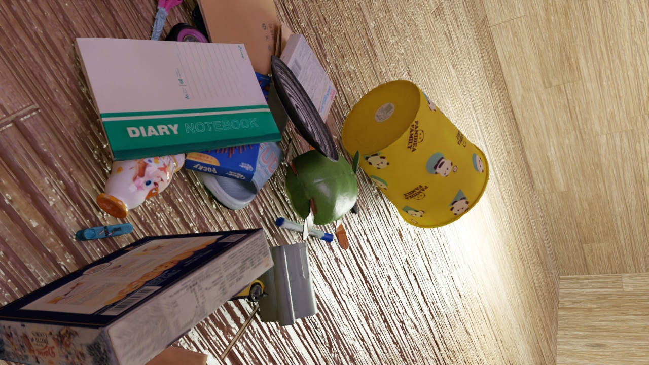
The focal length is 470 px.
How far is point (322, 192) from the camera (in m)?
0.725
